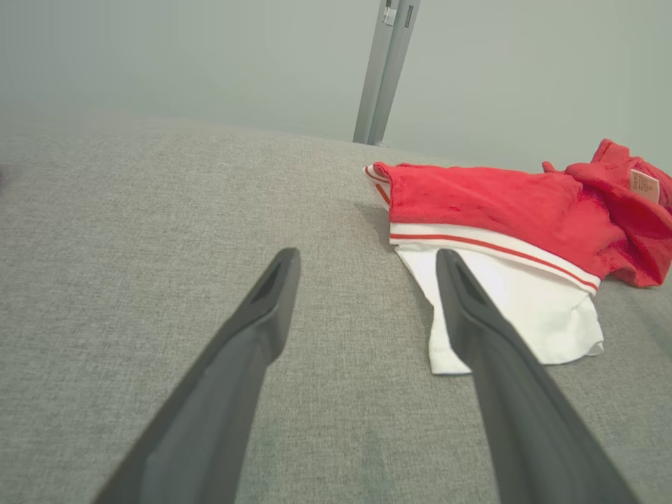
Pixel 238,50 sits 60.3 centimeters from the camera.
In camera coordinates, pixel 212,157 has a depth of 31.6 centimeters.
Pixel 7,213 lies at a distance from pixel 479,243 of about 31.9 centimeters.
